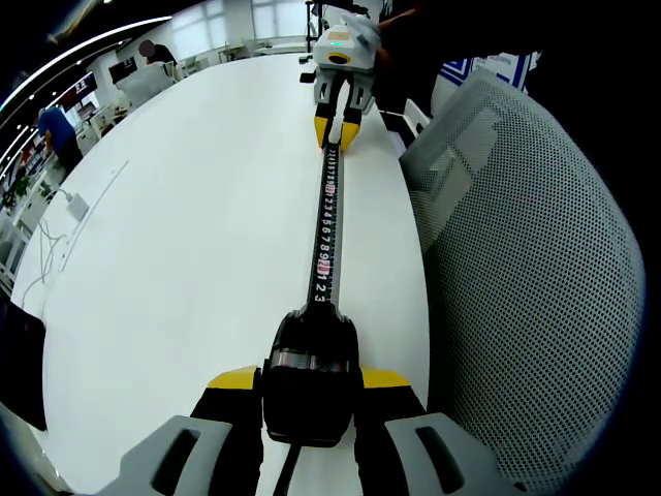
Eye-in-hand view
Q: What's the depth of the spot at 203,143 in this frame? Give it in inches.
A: 12.9 in
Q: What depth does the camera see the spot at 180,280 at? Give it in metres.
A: 0.195 m
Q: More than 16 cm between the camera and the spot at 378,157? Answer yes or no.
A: yes
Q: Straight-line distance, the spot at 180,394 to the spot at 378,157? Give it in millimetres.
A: 377 mm
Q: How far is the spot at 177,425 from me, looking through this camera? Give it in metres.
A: 0.047 m
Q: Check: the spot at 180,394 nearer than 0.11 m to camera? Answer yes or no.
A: no
